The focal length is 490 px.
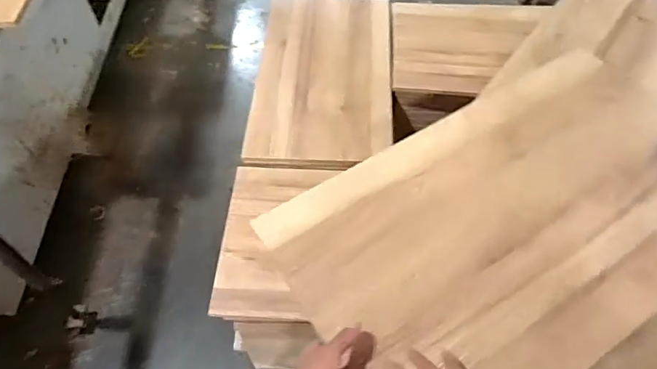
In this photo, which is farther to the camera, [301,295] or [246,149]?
[246,149]

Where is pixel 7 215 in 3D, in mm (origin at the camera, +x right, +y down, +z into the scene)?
(-966, 93, 1471)

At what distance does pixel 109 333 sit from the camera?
158.8cm

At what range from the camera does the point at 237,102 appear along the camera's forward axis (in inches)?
86.53

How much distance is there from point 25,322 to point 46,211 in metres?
0.363

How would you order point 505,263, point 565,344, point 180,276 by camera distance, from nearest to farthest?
point 565,344, point 505,263, point 180,276

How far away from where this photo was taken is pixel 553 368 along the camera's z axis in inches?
23.29

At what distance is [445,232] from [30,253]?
1471 millimetres

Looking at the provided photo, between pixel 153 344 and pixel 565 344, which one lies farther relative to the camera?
pixel 153 344

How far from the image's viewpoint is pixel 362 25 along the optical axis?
158.6 cm

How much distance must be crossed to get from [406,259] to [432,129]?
23.5cm

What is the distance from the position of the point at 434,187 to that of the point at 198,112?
164.3 cm

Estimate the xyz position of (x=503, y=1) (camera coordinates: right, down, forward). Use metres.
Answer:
(0.913, -0.960, 2.571)

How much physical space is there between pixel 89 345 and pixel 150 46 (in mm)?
1406

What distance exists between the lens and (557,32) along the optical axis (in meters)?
0.957

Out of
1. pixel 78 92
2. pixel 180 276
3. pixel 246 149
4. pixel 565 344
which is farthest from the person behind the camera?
pixel 78 92

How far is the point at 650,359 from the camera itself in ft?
3.141

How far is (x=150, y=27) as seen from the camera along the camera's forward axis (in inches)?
94.66

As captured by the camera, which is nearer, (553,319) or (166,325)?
(553,319)

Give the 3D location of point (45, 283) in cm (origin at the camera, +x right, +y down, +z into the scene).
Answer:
(-90.4, 31.6, 156.9)

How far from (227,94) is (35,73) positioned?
2.623ft

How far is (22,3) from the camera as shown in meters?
1.068

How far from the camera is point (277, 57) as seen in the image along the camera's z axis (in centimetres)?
148.6
